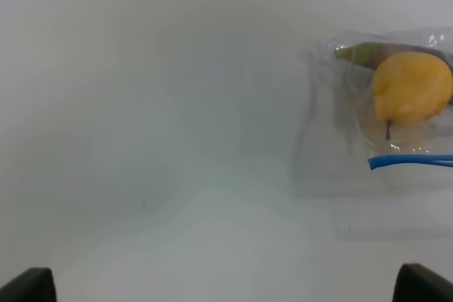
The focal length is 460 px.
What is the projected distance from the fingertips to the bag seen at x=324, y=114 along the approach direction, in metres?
0.391 metres or so.

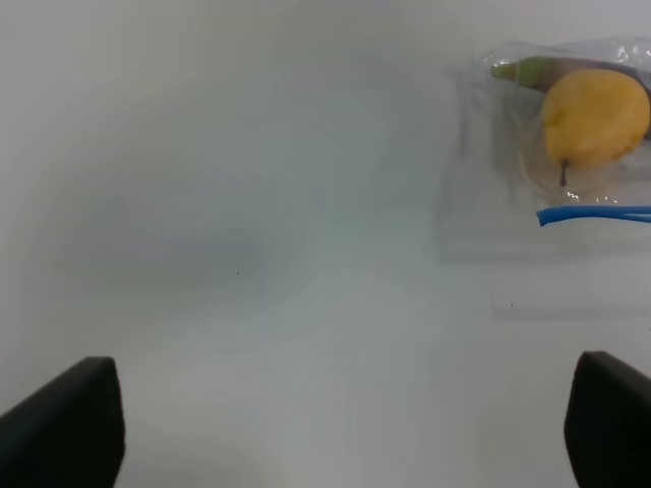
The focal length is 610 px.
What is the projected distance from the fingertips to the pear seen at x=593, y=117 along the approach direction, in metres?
0.353 metres or so.

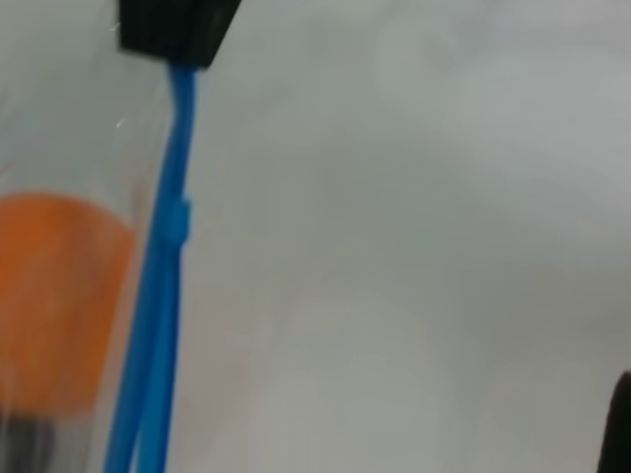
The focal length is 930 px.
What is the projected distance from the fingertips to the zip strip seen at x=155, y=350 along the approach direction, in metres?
0.229 metres or so.

